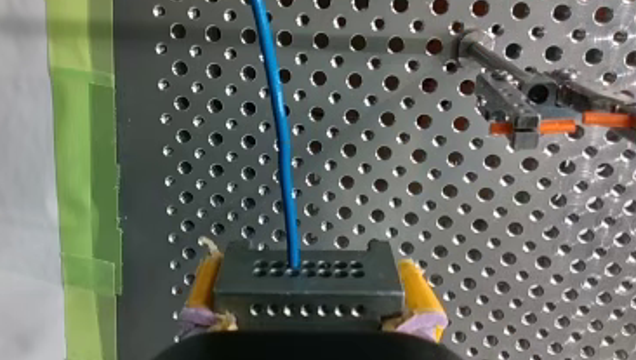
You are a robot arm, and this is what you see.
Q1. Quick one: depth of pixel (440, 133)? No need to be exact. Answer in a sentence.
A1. From where the picture was taken, pixel (440, 133) is about 30 cm away.

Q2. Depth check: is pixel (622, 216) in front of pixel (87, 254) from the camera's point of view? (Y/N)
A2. Y.

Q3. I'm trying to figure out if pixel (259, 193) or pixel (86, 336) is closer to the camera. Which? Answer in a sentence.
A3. Of pixel (259, 193) and pixel (86, 336), the shallower in depth is pixel (259, 193).

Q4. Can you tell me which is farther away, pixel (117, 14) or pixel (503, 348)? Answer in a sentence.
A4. Ranking pixel (117, 14) and pixel (503, 348) by depth, the farther comes out as pixel (503, 348).

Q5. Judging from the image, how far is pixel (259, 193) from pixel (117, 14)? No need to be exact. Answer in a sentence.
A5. The vector from pixel (259, 193) to pixel (117, 14) has a length of 13 cm.

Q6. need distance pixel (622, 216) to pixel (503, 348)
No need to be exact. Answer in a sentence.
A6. Pixel (622, 216) and pixel (503, 348) sit about 11 cm from each other.

